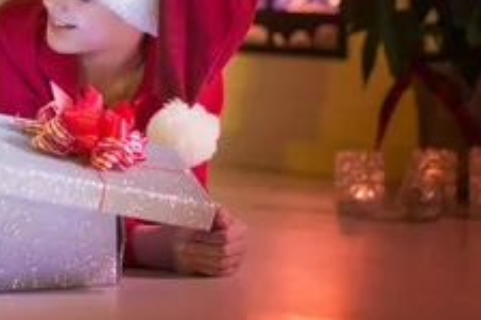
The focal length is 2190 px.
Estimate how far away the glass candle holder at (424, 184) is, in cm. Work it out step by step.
Edge pixels: (428, 148), (428, 220)
Physical size ~ 15.5 cm
Size in the image = 220 - 148 = 72 px
Depth = focal length * physical size / size in the image = 2190 * 15.5 / 72 = 471.5 cm
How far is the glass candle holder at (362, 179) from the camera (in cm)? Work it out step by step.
Edge pixels: (360, 149), (360, 215)
Physical size ~ 14.3 cm
Size in the image = 215 - 149 = 66 px
Depth = focal length * physical size / size in the image = 2190 * 14.3 / 66 = 474.5 cm
